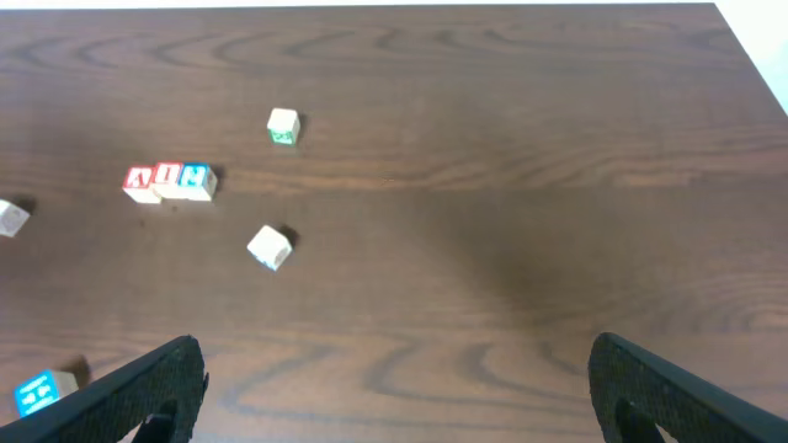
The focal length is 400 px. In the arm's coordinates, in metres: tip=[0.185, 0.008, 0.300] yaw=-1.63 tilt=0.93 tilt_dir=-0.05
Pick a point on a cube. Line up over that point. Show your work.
Cube: pixel (269, 246)
Where the gripper would land: (391, 419)
Error right in the image ≈ -0.129 m
Error up in the image ≈ 0.158 m
Image right, in the arm's axes = (cos(yaw), sin(yaw)) = (cos(-1.63), sin(-1.63)) = (-0.059, -0.998)
Image up, in the arm's axes = (-sin(yaw), cos(yaw)) = (0.998, -0.059)
Move = error right · image right + error up · image up = -0.129 · (-0.059, -0.998) + 0.158 · (0.998, -0.059) = (0.165, 0.119) m
New position = tip + move = (0.185, 0.008) + (0.165, 0.119) = (0.350, 0.127) m
Length of the move = √(0.165² + 0.119²) = 0.203 m
Already lined up (within 0.02 m)? 0.203 ≥ 0.02, so no
